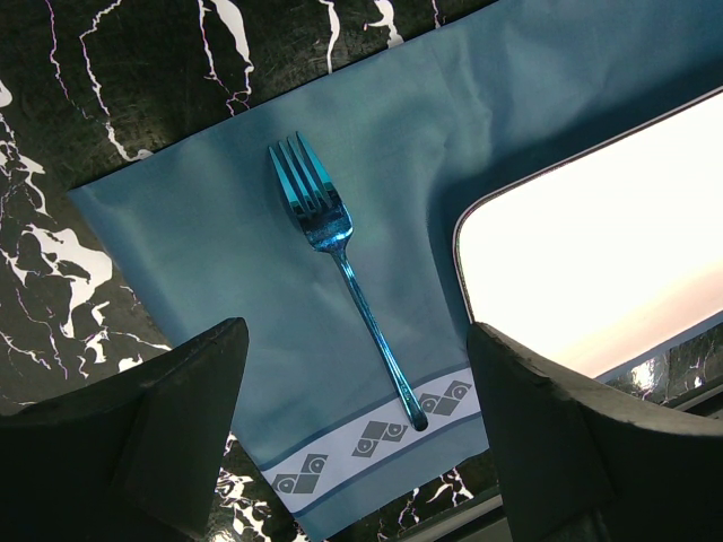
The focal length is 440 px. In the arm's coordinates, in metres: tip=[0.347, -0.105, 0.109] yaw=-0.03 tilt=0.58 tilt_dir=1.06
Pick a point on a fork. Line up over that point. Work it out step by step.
Fork: at (322, 215)
Going straight down, the gripper lands at: (307, 249)
Offset right in the picture ≈ 0.006 m
Offset up in the picture ≈ 0.021 m
Picture right, in the arm's axes = (cos(yaw), sin(yaw)) = (cos(-0.03), sin(-0.03)) = (1.000, -0.030)
Picture up, in the arm's axes = (-sin(yaw), cos(yaw)) = (0.030, 1.000)
Move = offset right · picture right + offset up · picture up = 0.006 · (1.000, -0.030) + 0.021 · (0.030, 1.000) = (0.007, 0.021) m
Goal = tip + move = (0.347, -0.105) + (0.007, 0.021) = (0.354, -0.084) m
Length of the move = √(0.007² + 0.021²) = 0.022 m
Lined up already (within 0.02 m)? 0.022 ≥ 0.02, so no
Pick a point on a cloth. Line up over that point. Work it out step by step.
Cloth: at (420, 129)
Going straight down, the gripper lands at: (307, 249)
Offset right in the picture ≈ 0.061 m
Offset up in the picture ≈ 0.062 m
Picture right, in the arm's axes = (cos(yaw), sin(yaw)) = (cos(-0.03), sin(-0.03)) = (1.000, -0.030)
Picture up, in the arm's axes = (-sin(yaw), cos(yaw)) = (0.030, 1.000)
Move = offset right · picture right + offset up · picture up = 0.061 · (1.000, -0.030) + 0.062 · (0.030, 1.000) = (0.063, 0.060) m
Goal = tip + move = (0.347, -0.105) + (0.063, 0.060) = (0.410, -0.045) m
Length of the move = √(0.063² + 0.060²) = 0.087 m
Lined up already (within 0.02 m)? 0.087 ≥ 0.02, so no
